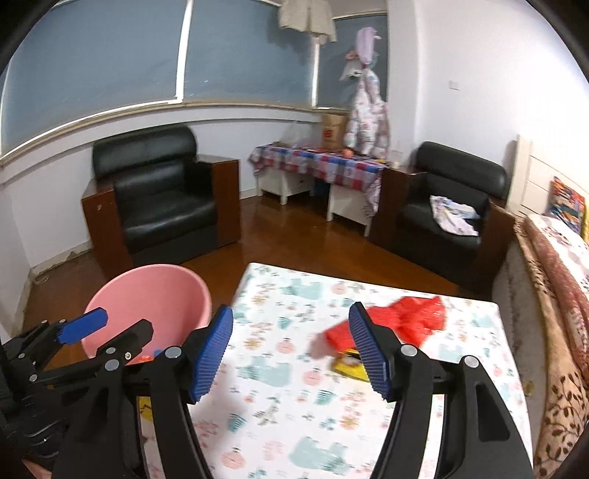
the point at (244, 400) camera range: 213mm
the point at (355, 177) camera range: 1454mm
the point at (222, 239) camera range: 1331mm
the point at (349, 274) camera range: 1231mm
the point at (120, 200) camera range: 1102mm
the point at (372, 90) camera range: 1399mm
